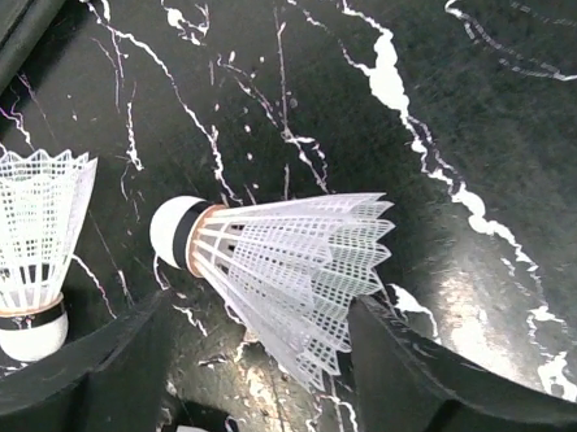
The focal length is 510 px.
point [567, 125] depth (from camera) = 17 cm.
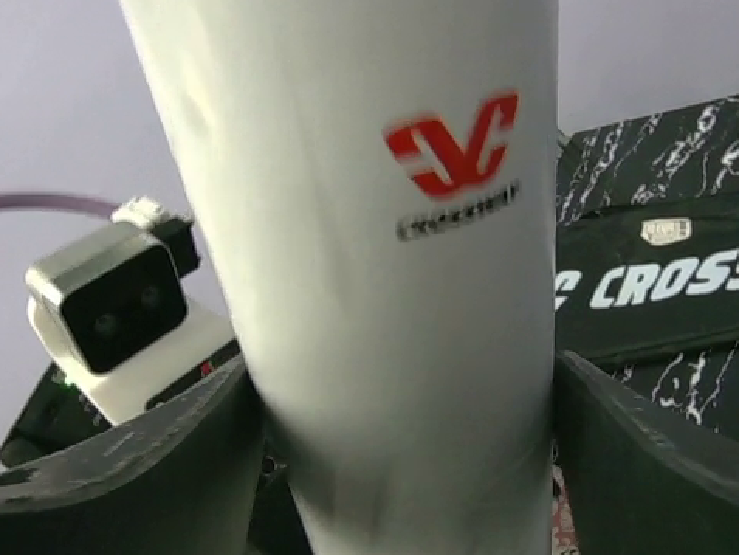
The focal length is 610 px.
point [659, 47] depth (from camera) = 71 cm.
